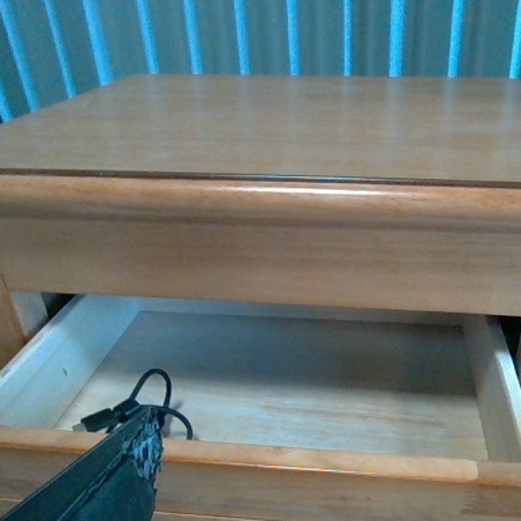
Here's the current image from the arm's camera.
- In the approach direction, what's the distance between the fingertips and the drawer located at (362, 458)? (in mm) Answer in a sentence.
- In the pointing direction, the distance still to close between the jaws and the drawer is 106 millimetres.
